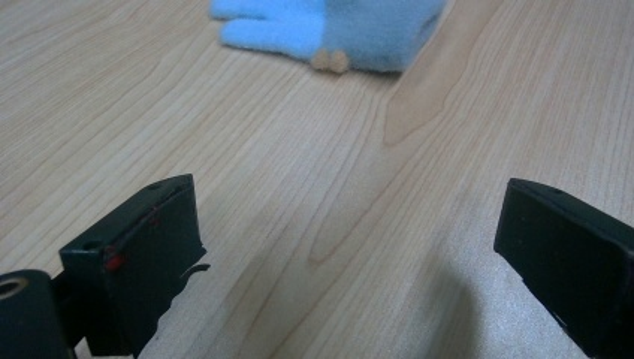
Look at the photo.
far object the glove seen at [329, 29] vs the spot at [93, 184] = the glove seen at [329, 29]
camera-to-spot at [396, 284] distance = 10.8 centimeters
viewer distance to the spot at [159, 175] = 13.6 centimeters
farther from camera (the spot at [447, 320] vs the spot at [2, 124]) = the spot at [2, 124]
the glove seen at [329, 29]–the spot at [93, 184] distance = 12.9 centimeters
d(the spot at [159, 175], the spot at [447, 320]) = 12.2 centimeters
